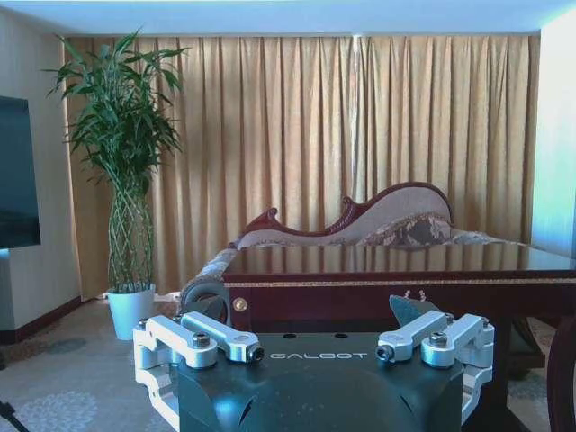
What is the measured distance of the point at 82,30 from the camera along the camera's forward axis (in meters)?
2.762

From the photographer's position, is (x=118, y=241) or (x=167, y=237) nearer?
(x=118, y=241)

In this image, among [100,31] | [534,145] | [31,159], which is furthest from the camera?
[534,145]

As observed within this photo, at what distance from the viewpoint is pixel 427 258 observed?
1.241m

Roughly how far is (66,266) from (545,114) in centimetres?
410.1

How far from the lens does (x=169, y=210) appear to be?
3.192 m

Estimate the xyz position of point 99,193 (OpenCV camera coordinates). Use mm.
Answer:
(-1707, -249, 3169)

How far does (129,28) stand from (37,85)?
0.831 m

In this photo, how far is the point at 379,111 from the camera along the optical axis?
3.172m

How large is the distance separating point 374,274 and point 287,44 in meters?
2.637

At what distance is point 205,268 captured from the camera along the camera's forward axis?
2.036 meters

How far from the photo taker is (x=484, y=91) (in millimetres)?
3159

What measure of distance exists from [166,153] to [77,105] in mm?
840

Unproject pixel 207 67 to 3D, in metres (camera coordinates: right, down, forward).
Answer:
(-0.715, -1.333, 3.079)

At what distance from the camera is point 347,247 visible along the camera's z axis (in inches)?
57.25

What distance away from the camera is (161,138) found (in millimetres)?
2729

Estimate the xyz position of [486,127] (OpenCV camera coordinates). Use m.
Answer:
(1.782, -0.846, 3.185)

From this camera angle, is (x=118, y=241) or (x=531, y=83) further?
(x=531, y=83)

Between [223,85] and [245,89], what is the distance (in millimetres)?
191

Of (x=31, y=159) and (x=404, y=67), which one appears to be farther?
(x=404, y=67)

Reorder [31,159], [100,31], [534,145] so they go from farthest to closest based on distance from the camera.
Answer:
[534,145], [100,31], [31,159]

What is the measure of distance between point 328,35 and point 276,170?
1249 millimetres

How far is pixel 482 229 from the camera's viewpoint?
3.222m
